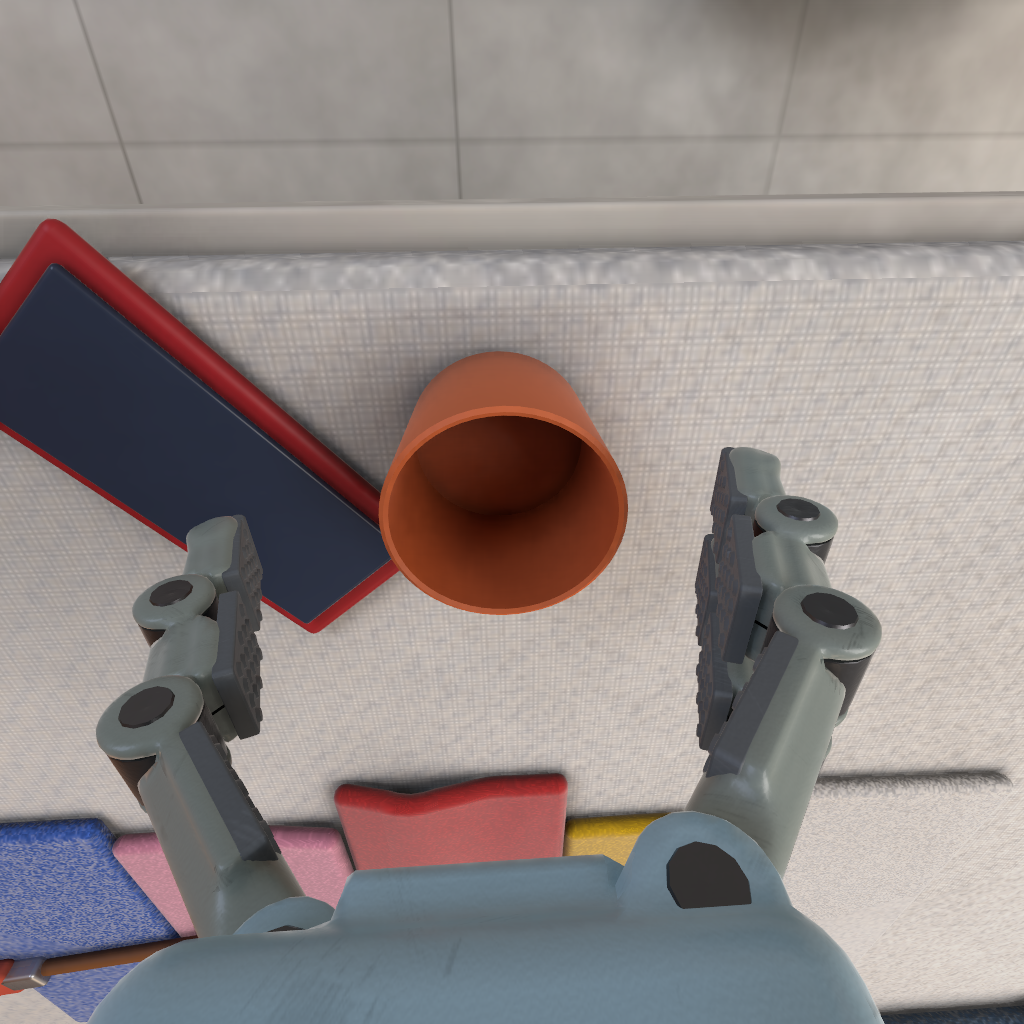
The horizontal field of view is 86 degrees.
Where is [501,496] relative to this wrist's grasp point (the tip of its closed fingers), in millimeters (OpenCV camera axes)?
(3, -11, 69)

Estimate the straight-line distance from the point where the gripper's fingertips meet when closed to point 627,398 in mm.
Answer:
91

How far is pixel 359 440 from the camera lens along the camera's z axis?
208 mm

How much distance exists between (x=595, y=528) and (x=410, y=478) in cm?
6.5

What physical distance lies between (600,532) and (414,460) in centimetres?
7.1

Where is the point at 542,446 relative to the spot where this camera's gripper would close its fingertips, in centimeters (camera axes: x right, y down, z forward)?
(1.9, -3.0, 5.8)

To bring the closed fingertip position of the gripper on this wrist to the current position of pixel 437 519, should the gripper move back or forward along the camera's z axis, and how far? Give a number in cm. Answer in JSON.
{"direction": "forward", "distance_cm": 5.4}

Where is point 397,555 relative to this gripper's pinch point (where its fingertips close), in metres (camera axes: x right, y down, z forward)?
(-0.027, 0.008, 0.018)

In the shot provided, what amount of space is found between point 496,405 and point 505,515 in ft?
0.273

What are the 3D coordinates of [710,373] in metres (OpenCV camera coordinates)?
(0.073, -0.051, 0.201)

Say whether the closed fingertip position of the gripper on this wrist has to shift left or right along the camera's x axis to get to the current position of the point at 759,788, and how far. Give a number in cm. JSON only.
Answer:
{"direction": "right", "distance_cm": 3.6}

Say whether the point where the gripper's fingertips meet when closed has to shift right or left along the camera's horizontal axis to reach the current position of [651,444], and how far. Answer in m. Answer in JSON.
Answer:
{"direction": "right", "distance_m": 0.062}

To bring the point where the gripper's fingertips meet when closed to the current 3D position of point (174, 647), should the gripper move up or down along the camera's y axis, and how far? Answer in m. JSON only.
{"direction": "down", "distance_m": 0.020}

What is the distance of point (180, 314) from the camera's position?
0.181 m

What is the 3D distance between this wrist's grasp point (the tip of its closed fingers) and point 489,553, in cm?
5.5

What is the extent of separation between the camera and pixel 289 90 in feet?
2.349

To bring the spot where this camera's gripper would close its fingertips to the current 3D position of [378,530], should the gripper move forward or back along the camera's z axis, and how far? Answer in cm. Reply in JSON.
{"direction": "forward", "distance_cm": 7.1}

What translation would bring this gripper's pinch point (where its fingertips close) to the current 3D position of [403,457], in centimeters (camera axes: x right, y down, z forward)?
(-2.1, -2.0, 0.0)

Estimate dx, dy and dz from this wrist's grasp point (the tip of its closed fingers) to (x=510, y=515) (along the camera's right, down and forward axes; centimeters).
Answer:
(0.7, -0.4, 7.3)

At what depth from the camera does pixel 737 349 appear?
0.644ft
